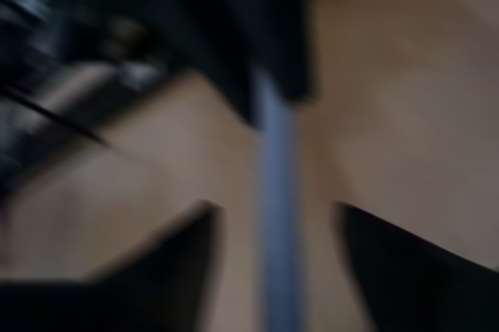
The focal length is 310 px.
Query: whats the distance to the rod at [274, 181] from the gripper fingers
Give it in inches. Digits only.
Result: 1.0
